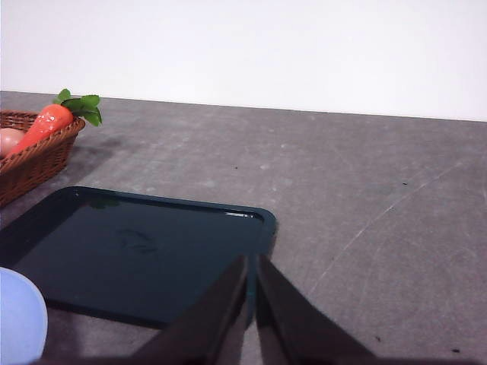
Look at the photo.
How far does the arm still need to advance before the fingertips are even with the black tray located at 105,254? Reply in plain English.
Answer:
Along the gripper's pointing direction, the black tray located at 105,254 lies ahead of the fingertips by 17.3 cm.
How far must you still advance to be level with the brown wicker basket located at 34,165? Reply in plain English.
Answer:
The along-axis distance from the fingertips to the brown wicker basket located at 34,165 works out to 28.7 cm.
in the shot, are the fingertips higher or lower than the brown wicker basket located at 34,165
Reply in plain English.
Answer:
In the shot, the fingertips appear lower than the brown wicker basket located at 34,165.
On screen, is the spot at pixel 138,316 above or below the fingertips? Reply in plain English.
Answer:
In the 2D image, the spot at pixel 138,316 is below the fingertips.
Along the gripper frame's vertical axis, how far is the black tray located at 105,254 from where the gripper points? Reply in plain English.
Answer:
The gripper's vertical error to the black tray located at 105,254, expressed in its own frame, is 10.9 cm down.
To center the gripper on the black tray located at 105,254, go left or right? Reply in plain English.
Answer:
In the photo, the black tray located at 105,254 is found to the left of the gripper.
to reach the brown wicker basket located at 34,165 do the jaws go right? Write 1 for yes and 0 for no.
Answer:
0
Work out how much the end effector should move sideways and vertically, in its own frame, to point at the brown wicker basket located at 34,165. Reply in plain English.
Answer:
To line the gripper up with the brown wicker basket located at 34,165 in its own frame, it should move 25.7 cm left and 5.9 cm down.
